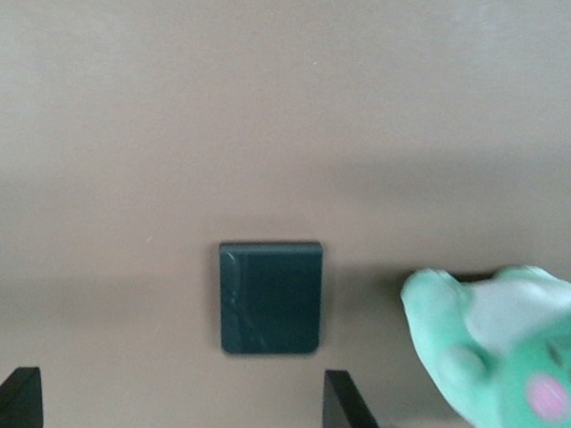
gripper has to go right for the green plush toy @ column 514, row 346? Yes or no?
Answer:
Yes.
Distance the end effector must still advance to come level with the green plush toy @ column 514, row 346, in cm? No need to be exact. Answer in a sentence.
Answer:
Along the gripper's pointing direction, the green plush toy @ column 514, row 346 lies ahead of the fingertips by 6 cm.
